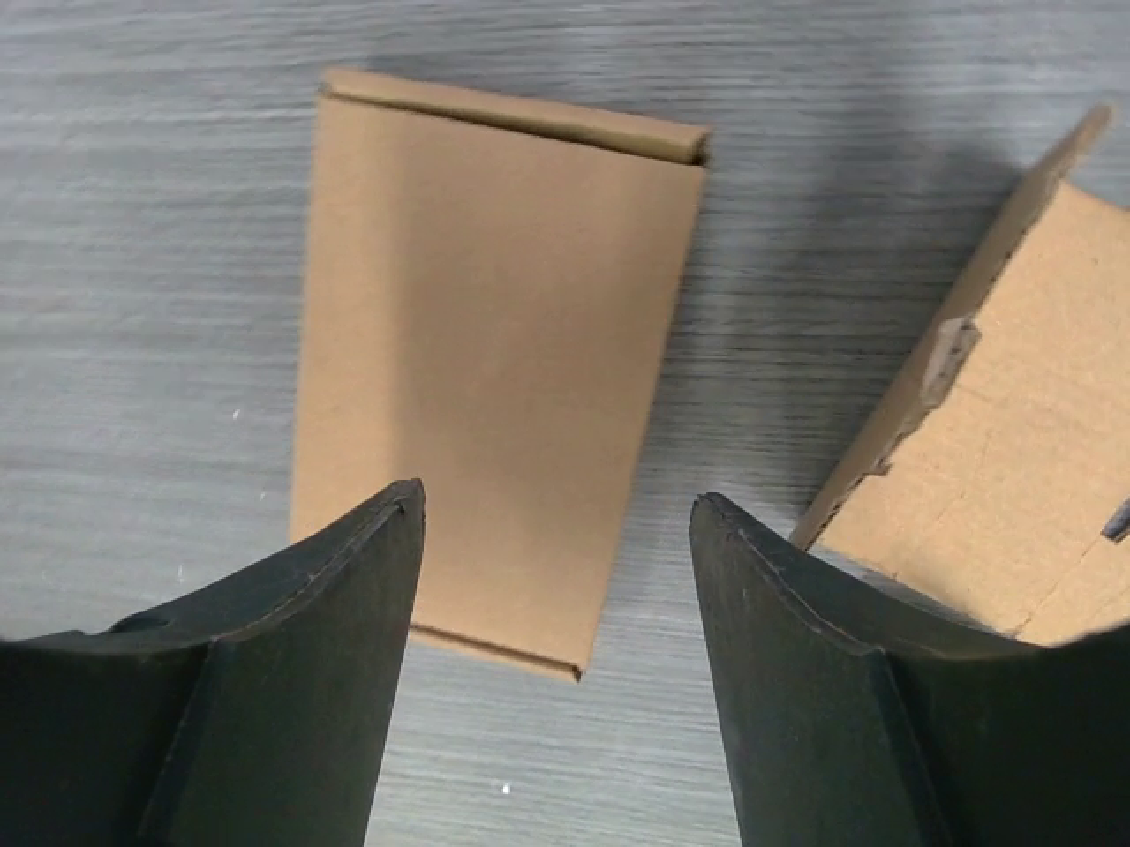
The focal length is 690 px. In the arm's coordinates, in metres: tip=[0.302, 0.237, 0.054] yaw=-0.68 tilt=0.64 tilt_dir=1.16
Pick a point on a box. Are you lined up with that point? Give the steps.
Box: at (500, 239)
Going straight down, the gripper lands at: (566, 486)
Offset right in the image ≈ -0.015 m
Offset up in the image ≈ 0.056 m
Image right, in the arm's axes = (cos(yaw), sin(yaw)) = (cos(-0.68), sin(-0.68)) = (0.778, -0.629)
Image up, in the arm's axes = (-sin(yaw), cos(yaw)) = (0.629, 0.778)
Move = offset right × image right + offset up × image up = -0.015 × (0.778, -0.629) + 0.056 × (0.629, 0.778) = (0.024, 0.053) m
Target = tip + move = (0.302, 0.237) + (0.024, 0.053) = (0.326, 0.290) m
Length of the move = √(0.024² + 0.053²) = 0.058 m
Lined up (within 0.02 m)? 0.058 ≥ 0.02, so no
